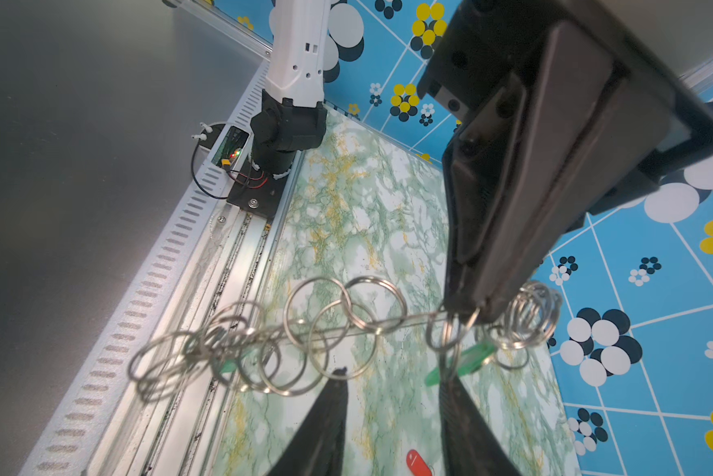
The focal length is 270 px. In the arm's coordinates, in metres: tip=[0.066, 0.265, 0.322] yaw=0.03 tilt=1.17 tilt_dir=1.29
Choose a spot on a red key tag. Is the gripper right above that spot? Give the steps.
Red key tag: at (417, 462)
Where the gripper would land: (225, 416)
Offset right in the picture ≈ 0.263 m
Offset up in the picture ≈ -0.049 m
Picture right, in the arm's axes = (cos(yaw), sin(yaw)) = (cos(0.03), sin(0.03)) = (1.000, 0.030)
Picture up, in the arm's axes = (-sin(yaw), cos(yaw)) = (-0.030, 1.000)
Move = offset right × picture right + offset up × picture up = 0.263 × (1.000, 0.030) + (-0.049) × (-0.030, 1.000) = (0.264, -0.041) m
New position = tip + move = (0.066, 0.265) + (0.264, -0.041) = (0.330, 0.224) m
Length of the move = √(0.264² + (-0.041)²) = 0.267 m
Lined up (within 0.02 m)? 0.267 ≥ 0.02, so no
